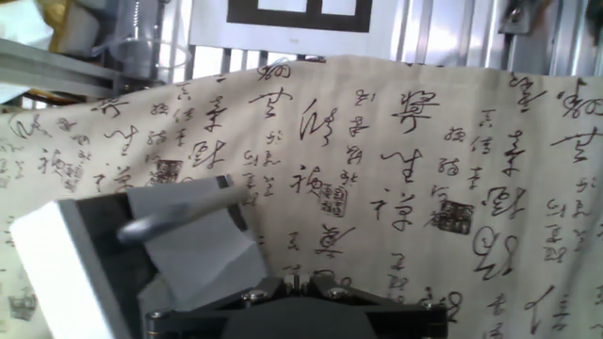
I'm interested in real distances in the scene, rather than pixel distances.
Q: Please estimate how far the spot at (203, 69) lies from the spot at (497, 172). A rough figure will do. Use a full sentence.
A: From the spot at (203, 69) to the spot at (497, 172) it is 31 cm.
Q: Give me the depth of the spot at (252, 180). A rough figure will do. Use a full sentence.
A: From the viewpoint of this photo, the spot at (252, 180) is 44 cm away.
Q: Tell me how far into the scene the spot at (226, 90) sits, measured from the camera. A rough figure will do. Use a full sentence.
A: The depth of the spot at (226, 90) is 43 cm.
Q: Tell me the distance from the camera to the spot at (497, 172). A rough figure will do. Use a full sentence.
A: From the look of it, the spot at (497, 172) is 40 cm from the camera.
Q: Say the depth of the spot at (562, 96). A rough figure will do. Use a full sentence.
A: Measured from the camera, the spot at (562, 96) is 40 cm away.
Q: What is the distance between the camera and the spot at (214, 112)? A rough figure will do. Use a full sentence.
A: The camera is separated from the spot at (214, 112) by 44 cm.
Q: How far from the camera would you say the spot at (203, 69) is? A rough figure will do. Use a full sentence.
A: The scene depth at the spot at (203, 69) is 45 cm.
